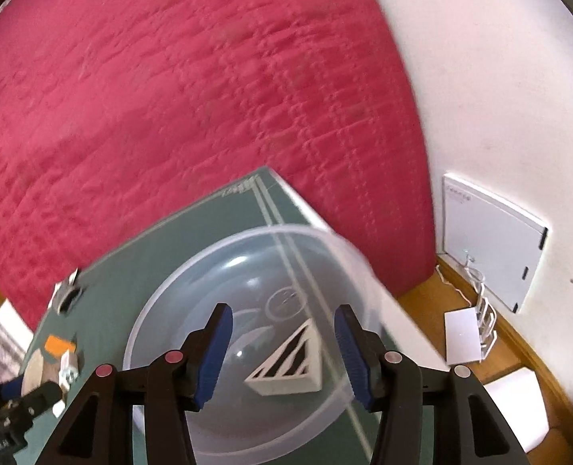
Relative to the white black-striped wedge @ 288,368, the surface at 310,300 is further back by 7.6 cm.
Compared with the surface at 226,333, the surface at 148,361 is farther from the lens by 8.0 cm.
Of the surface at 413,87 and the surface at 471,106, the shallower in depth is the surface at 471,106.
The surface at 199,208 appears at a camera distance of 51.1 cm.
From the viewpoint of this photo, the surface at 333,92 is 54.2 cm away.
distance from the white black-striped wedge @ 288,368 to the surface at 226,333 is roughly 5.2 cm
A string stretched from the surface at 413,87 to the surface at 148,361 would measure 85.9 cm.
